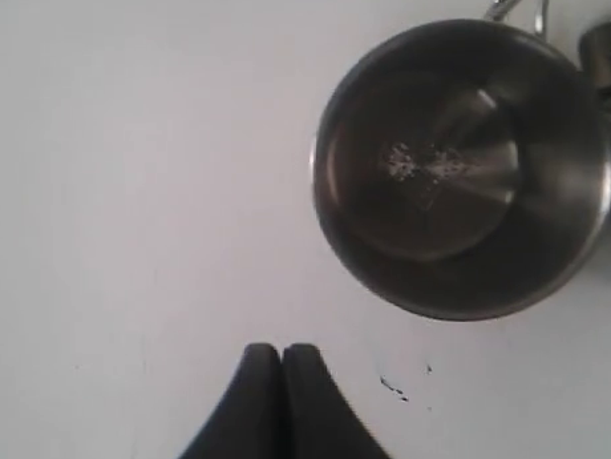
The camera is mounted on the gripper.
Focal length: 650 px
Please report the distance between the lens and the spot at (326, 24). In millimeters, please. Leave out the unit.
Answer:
266
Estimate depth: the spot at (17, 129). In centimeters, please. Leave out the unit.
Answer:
27.4
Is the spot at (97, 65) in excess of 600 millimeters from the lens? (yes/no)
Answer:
no
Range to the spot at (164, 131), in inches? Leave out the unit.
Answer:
10.7
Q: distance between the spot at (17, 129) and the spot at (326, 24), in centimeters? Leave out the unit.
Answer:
13.8
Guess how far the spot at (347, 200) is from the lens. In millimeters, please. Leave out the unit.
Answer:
256
